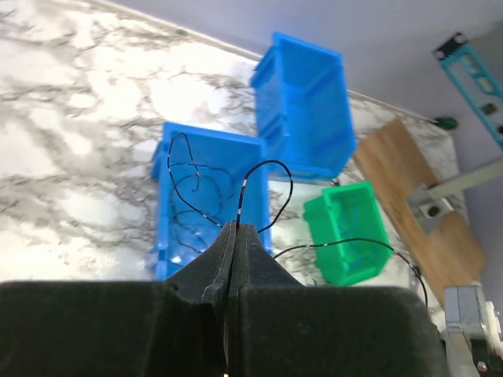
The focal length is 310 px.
**Question:** For this photo, is the wooden board located at (x=448, y=254) or the small green plastic bin located at (x=344, y=212) closer to the camera?
**Answer:** small green plastic bin

**Question:** Width across the blue plastic bin located at (x=304, y=125), please. (Unit: millimeters) Leave out the unit.
**Answer:** 172

**Question:** How far back from the lens is the blue plastic bin located at (x=304, y=125) (millimeters)? Leave out the unit.
**Answer:** 653

**Question:** How long is the blue plastic bin located at (x=304, y=125) physically (millimeters)? Leave out the unit.
**Answer:** 260

